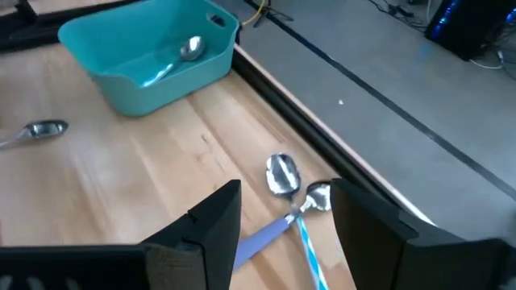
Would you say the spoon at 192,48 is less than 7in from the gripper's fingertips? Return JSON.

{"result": false}

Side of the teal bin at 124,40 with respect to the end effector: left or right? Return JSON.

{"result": "left"}

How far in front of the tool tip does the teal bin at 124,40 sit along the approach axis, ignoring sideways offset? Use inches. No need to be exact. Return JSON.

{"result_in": 13}

